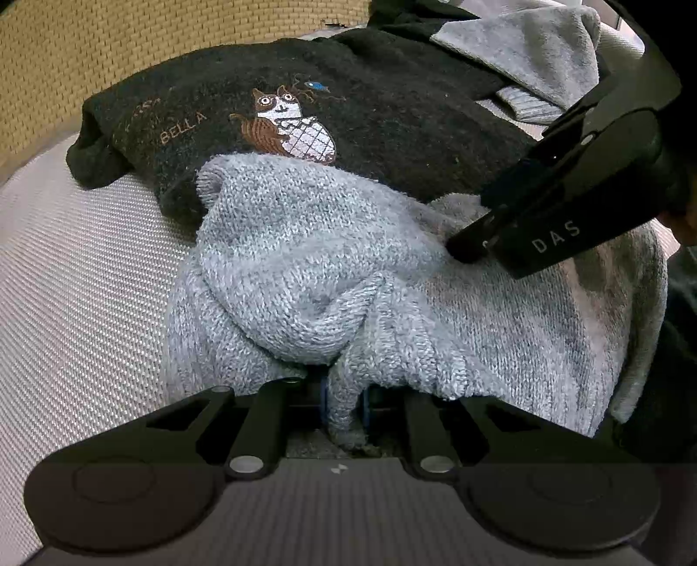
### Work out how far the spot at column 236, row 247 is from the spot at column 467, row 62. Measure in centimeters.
37.3

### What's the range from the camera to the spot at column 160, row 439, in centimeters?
6.6

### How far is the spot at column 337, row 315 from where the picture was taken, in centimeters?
11.4

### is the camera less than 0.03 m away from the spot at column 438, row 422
No.

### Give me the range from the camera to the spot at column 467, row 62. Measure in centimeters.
30.8

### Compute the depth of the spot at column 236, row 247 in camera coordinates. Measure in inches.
5.3

